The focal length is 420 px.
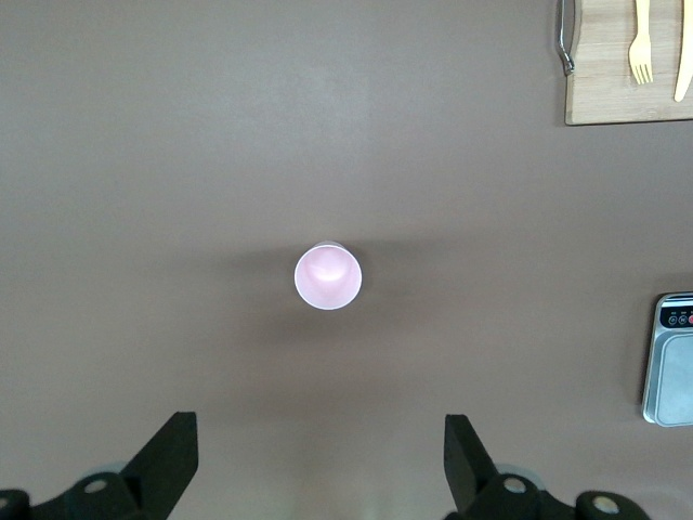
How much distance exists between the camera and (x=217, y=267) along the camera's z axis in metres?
0.550

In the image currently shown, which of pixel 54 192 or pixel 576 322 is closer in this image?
pixel 54 192

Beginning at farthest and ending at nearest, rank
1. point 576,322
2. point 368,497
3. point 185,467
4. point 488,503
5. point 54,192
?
point 368,497 > point 576,322 > point 54,192 > point 185,467 > point 488,503

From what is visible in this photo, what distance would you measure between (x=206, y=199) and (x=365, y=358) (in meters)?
0.303

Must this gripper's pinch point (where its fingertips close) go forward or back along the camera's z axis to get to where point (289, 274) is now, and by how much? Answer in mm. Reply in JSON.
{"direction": "forward", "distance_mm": 395}

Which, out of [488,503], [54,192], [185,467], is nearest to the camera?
[488,503]

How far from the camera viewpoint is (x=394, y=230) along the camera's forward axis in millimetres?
553

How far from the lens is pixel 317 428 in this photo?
61.9 centimetres

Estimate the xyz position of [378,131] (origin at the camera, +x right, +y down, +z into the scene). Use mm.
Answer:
(35, -165, 521)

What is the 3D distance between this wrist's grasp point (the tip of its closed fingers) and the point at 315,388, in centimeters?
45.5

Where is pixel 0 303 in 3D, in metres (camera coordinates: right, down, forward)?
(-0.457, 0.051, 0.545)

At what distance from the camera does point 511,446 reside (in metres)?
0.647

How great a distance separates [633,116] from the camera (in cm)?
52.6

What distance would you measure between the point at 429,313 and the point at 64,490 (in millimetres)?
598

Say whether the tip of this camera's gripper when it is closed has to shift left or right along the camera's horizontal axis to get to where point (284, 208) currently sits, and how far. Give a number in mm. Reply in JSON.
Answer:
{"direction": "left", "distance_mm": 74}

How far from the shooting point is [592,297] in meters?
0.594

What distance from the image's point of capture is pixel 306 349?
587 millimetres

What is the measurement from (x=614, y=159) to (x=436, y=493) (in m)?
0.554

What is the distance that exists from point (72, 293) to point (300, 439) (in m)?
0.374

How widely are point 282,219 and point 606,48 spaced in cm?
45.0

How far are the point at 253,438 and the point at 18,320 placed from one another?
35.5 centimetres

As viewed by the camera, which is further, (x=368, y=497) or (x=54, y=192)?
(x=368, y=497)

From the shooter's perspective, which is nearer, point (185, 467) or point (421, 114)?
point (185, 467)

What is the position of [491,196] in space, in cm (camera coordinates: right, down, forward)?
(18.5, -8.9, 54.9)

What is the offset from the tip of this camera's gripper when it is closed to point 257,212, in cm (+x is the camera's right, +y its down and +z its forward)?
(-10.8, -12.8, 37.2)

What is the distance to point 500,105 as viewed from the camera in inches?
20.53

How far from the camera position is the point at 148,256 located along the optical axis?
21.30 inches
